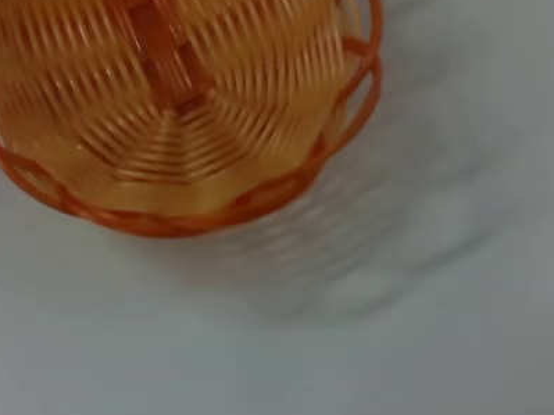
<question>Is pixel (133, 279) nearer than 430 mm to the camera or not? True or false?</question>
<answer>true</answer>
<question>Determine whether pixel (236, 64) is positioned at a distance of less than 600 mm from the camera. True or false?</question>
<answer>true</answer>
<question>From where this photo was taken, how far away is pixel (196, 139) in millimeters? Digits only.</question>
<answer>246</answer>
<question>What depth would a depth sensor at the camera report for pixel (551, 386) in millimeters? Digits only.</question>
<answer>227</answer>
<question>From where this photo was taken, how far away is pixel (246, 231) in millimeters? Digits only.</question>
<answer>245</answer>
<question>What's the distance from my viewpoint to pixel (179, 242) in millimeters? Digits only.</question>
<answer>244</answer>
<question>what depth is pixel (99, 310) at
In millimeters, please. Digits only.</question>
<answer>237</answer>
